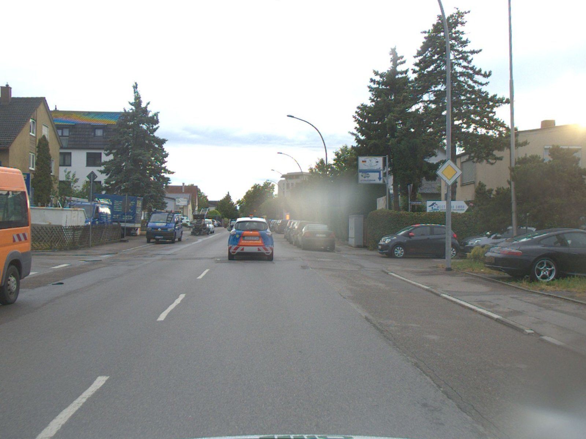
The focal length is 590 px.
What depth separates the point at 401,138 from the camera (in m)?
31.8

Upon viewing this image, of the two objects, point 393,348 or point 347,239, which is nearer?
point 393,348

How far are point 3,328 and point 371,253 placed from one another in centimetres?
2173

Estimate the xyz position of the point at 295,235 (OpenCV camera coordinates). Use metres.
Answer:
(0.17, 0.91, 35.09)

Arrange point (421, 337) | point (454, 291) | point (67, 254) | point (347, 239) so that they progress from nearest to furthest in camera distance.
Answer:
point (421, 337) < point (454, 291) < point (67, 254) < point (347, 239)

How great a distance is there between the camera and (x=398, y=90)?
38606 millimetres

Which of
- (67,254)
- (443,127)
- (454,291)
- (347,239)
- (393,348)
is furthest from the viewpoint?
(347,239)

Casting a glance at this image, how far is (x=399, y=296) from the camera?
40.3ft

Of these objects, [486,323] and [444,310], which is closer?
[486,323]

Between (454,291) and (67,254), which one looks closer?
(454,291)

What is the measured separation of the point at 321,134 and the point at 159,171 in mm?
14307

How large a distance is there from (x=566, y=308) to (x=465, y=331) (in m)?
2.95

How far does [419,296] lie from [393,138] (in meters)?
27.3

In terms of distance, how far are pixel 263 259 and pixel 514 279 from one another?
9.37m

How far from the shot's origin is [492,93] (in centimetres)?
3080

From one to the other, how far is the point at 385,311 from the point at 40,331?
5541 millimetres

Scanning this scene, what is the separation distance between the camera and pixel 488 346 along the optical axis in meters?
7.55

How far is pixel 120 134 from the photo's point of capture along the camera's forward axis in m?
51.7

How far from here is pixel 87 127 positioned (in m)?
60.8

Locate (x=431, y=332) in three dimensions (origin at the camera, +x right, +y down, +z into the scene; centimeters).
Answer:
(195, 152, 841)

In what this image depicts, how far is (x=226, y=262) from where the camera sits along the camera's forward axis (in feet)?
68.7

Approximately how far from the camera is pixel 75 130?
60.4 m

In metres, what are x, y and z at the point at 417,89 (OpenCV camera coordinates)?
(6.55, -6.52, 31.31)
